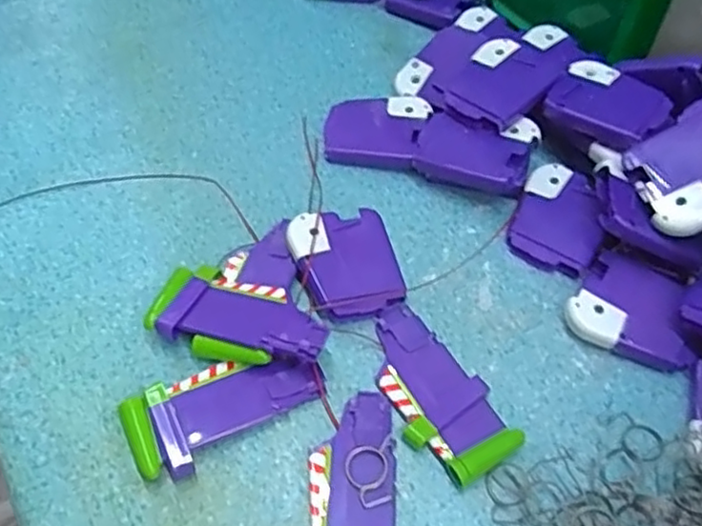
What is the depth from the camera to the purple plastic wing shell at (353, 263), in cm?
34.5
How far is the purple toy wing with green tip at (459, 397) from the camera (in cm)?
31.2
